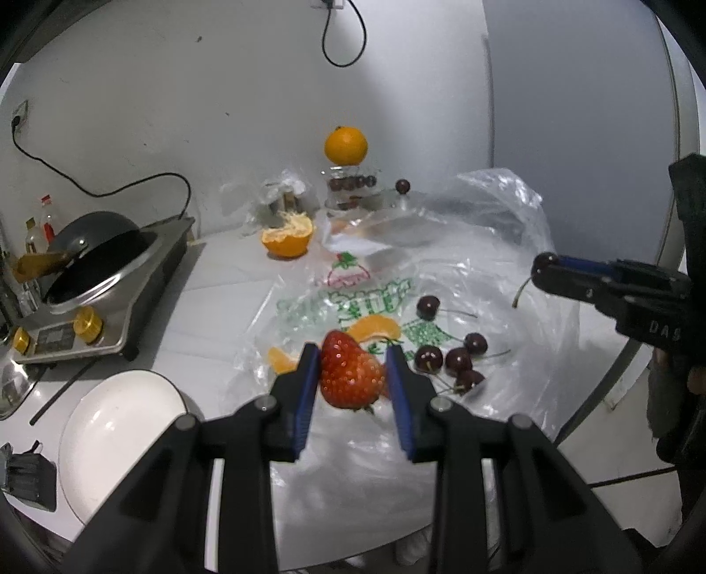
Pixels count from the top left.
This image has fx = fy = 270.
Depth-wise, the point at (270, 143) exceeds the point at (205, 288) by 0.180 meters.
Depth-wise, the point at (223, 126) exceeds the point at (450, 361) by 0.288 meters.
Depth-wise, the point at (493, 267) exceeds the point at (518, 212) by 0.062 meters.
